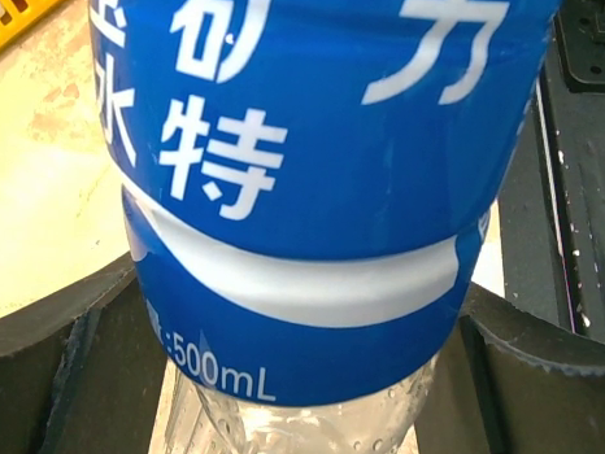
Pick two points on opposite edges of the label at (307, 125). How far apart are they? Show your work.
True span ≈ 5.2 cm
Endpoints: (103, 125), (519, 125)
Span in pixels = 519 − 103 = 416 px
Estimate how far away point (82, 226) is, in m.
0.288
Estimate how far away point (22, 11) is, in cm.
36.1
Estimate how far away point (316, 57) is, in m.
0.048
